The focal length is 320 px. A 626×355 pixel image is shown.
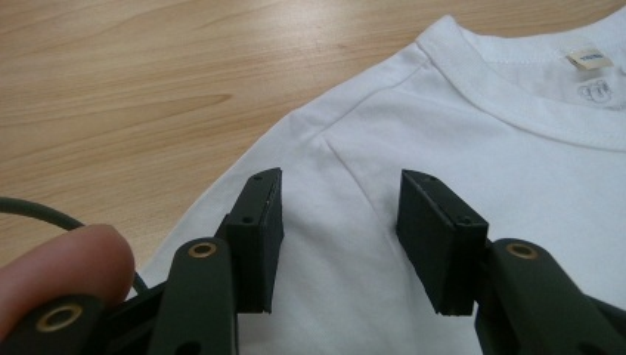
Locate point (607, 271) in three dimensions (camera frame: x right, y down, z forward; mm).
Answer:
(96, 31, 104)

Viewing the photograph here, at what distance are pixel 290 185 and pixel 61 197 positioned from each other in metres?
0.08

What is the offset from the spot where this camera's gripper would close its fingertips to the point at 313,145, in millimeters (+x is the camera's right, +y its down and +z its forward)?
(-9, -20, 13)

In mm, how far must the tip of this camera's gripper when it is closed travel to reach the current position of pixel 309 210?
12

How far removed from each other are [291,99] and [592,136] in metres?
0.12

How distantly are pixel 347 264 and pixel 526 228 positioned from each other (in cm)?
6.4

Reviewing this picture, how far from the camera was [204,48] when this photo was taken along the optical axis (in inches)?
5.94

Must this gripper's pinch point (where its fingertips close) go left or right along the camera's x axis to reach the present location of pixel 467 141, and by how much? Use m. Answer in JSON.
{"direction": "right", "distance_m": 0.052}

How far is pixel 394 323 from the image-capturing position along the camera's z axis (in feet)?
0.32

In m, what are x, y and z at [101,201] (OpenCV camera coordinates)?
(-0.077, 0.009, 0.115)

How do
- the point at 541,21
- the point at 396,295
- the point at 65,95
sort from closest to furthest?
the point at 396,295, the point at 65,95, the point at 541,21

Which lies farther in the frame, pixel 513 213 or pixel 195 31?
pixel 195 31

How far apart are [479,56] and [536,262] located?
0.388ft

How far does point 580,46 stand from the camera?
0.496 feet

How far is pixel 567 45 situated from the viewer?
0.15 m

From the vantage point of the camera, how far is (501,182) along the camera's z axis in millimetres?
119

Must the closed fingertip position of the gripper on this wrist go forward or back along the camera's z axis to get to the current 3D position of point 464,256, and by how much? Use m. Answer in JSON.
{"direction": "back", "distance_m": 0.045}

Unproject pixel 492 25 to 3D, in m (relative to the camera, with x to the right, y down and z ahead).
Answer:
(0.089, -0.075, 0.158)

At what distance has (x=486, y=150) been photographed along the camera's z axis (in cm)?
12.5

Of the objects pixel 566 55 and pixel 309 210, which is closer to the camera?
pixel 309 210

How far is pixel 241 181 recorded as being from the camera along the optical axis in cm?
11.9

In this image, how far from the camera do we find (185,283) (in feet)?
0.19

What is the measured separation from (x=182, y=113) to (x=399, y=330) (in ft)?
0.38

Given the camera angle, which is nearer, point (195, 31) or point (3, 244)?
point (3, 244)

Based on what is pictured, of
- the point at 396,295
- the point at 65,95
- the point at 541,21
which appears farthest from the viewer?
the point at 541,21

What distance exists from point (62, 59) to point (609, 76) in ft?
0.82

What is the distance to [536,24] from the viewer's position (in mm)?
158
